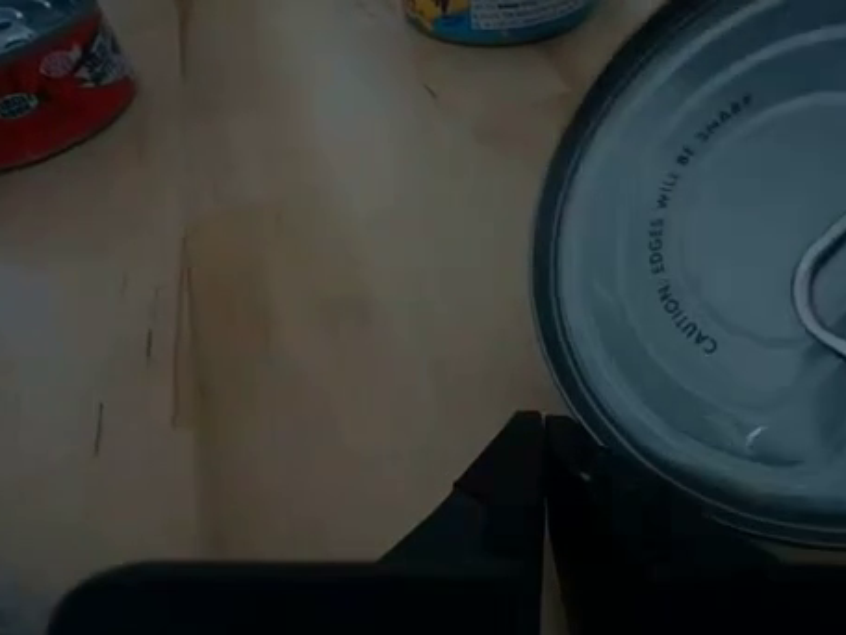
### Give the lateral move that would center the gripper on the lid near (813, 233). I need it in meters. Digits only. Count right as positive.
0.047

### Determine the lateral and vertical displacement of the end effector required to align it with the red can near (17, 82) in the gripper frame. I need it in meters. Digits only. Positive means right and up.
[-0.159, 0.067]

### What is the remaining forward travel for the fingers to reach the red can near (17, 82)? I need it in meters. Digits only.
0.103

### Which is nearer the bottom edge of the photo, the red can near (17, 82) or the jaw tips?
the jaw tips

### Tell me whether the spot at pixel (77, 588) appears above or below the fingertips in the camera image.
below

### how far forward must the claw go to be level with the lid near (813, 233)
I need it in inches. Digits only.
0.5

